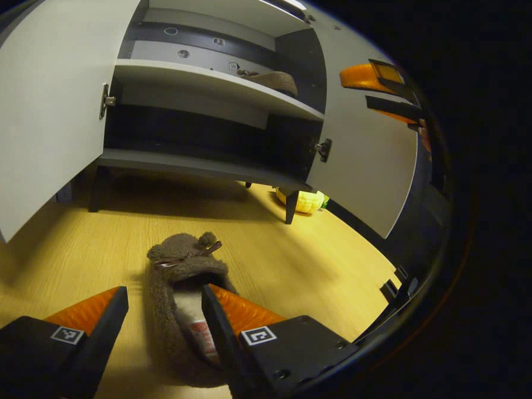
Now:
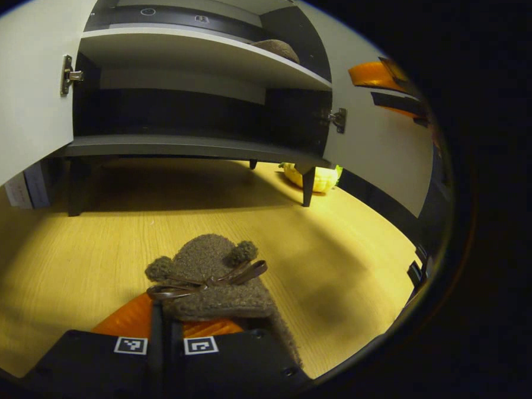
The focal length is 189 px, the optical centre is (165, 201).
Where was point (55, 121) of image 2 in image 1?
[92, 140]
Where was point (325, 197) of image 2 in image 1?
[309, 217]
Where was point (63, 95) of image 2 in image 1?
[100, 118]
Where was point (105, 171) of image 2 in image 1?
[119, 178]
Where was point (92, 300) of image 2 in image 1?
[106, 274]
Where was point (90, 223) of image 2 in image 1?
[106, 219]
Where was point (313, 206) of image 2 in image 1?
[295, 224]
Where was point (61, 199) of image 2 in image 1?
[83, 197]
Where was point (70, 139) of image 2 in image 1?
[100, 153]
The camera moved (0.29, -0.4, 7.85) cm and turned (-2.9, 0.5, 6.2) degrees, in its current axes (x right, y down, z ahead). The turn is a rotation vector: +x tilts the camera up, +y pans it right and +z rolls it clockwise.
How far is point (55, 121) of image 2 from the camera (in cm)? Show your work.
Same point in image 1: (92, 140)
Lens distortion: too large to triangulate
Depth by eye ≈ 15.9 cm
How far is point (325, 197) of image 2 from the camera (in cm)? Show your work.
Same point in image 1: (309, 217)
Lens distortion: too large to triangulate
Depth by eye ≈ 39.6 cm
